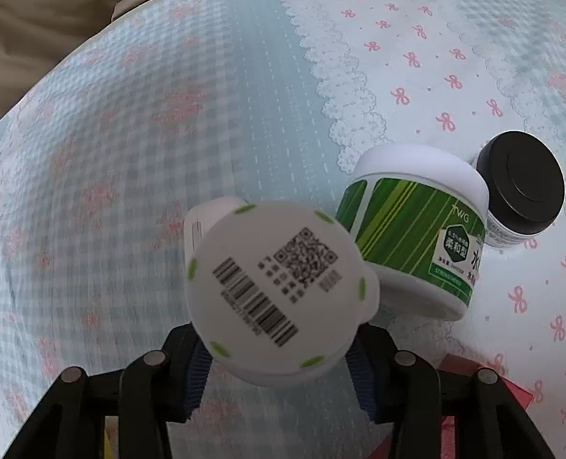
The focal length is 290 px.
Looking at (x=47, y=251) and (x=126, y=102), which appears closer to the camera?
(x=47, y=251)

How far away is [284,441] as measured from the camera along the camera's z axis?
0.424ft

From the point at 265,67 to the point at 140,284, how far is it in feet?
0.628

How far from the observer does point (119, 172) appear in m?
0.214

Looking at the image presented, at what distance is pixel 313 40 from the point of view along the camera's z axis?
8.21 inches

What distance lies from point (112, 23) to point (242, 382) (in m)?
0.573

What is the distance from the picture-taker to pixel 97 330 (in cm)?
17.4

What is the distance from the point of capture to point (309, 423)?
0.427 feet

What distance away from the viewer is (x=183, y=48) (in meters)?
0.251

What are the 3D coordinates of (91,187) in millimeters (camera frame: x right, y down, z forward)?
(-172, -38, 219)

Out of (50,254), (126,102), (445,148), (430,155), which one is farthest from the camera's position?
(126,102)

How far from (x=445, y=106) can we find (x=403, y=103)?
0.030 metres

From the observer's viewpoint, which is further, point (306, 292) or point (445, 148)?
point (445, 148)

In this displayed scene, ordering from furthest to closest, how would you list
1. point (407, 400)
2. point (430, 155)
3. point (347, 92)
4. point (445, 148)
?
point (347, 92) > point (445, 148) > point (430, 155) > point (407, 400)

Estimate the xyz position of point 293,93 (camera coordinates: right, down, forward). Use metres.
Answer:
(0.008, -0.099, 0.196)

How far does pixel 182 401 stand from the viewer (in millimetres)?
63

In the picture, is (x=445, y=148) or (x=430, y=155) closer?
(x=430, y=155)

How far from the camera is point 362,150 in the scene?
0.169 metres

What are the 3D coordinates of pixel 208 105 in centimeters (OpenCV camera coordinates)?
(-5.9, -9.9, 21.1)

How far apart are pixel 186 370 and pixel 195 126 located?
18.4 centimetres

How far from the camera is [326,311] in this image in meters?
0.064

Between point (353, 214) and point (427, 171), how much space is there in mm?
33

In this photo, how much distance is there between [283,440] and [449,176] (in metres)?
0.153
